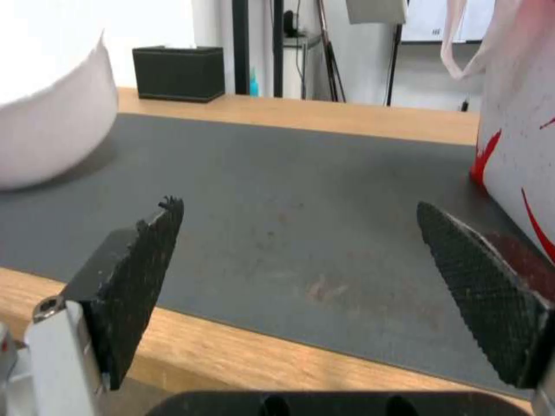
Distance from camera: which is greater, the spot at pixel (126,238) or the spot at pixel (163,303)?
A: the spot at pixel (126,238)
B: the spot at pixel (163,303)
B
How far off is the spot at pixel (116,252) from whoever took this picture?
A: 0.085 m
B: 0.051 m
A
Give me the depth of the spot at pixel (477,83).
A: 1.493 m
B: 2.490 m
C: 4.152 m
B
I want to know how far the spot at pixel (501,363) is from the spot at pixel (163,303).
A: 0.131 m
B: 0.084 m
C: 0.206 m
C
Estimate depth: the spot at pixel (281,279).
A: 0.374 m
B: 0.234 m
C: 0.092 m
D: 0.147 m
B
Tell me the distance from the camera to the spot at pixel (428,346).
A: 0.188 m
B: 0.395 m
A
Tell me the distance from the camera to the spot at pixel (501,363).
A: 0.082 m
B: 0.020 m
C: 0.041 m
A
